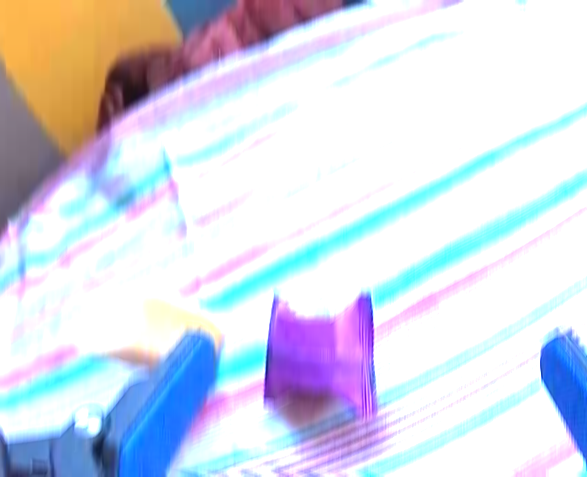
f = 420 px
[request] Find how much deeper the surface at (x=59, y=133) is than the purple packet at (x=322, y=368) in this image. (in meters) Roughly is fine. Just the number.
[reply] 0.64
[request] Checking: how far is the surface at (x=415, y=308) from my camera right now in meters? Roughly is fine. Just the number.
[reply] 0.21
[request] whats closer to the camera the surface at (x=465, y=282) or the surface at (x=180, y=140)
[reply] surface at (x=465, y=282)
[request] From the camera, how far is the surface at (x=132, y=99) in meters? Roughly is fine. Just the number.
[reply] 0.53
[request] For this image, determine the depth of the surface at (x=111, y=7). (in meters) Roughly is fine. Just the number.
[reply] 0.68
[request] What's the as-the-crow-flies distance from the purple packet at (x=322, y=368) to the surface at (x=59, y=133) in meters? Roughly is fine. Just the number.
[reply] 0.89
